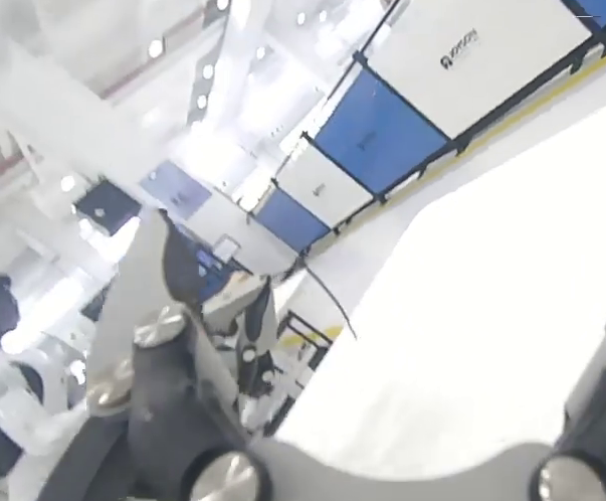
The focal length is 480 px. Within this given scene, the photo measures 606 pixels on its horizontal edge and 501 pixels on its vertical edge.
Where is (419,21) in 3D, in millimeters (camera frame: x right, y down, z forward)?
(747, -1440, 2556)

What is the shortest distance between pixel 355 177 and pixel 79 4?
4.557 m

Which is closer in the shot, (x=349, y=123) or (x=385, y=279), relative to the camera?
(x=385, y=279)

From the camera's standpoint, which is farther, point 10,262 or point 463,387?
point 10,262

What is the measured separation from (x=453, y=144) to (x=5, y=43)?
17.547 ft

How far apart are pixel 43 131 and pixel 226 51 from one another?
7.782 ft

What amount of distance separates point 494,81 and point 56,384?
8.464 ft

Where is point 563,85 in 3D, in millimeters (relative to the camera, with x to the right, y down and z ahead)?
(1448, -914, 2123)

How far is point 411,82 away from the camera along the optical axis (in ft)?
9.673

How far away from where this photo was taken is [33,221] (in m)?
6.616

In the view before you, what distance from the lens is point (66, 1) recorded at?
613.5cm

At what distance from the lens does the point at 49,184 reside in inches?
258.74

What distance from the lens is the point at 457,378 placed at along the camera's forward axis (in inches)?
14.91

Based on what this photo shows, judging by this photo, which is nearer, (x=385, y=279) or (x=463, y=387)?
(x=463, y=387)

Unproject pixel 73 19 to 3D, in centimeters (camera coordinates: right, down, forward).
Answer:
(-277.1, -299.8, 619.9)

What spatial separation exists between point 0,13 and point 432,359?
6611mm

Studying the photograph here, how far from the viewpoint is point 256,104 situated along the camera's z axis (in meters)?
6.369

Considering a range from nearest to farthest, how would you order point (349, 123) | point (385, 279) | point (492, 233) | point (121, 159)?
1. point (492, 233)
2. point (385, 279)
3. point (349, 123)
4. point (121, 159)

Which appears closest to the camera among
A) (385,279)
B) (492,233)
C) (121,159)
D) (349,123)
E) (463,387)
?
(463,387)

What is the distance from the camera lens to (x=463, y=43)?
97.36 inches

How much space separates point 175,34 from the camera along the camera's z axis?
680.5 centimetres

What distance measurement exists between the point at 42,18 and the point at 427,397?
713.9 cm

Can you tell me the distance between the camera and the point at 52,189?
6.585 meters
